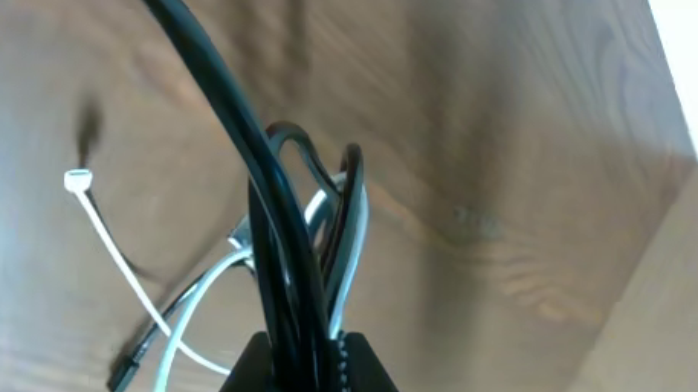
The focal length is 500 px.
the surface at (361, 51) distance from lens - 32.4 cm
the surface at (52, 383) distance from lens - 26.5 cm
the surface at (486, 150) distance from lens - 45.5 cm
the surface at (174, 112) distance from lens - 25.8 cm
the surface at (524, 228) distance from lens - 55.3 cm
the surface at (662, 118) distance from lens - 69.7 cm
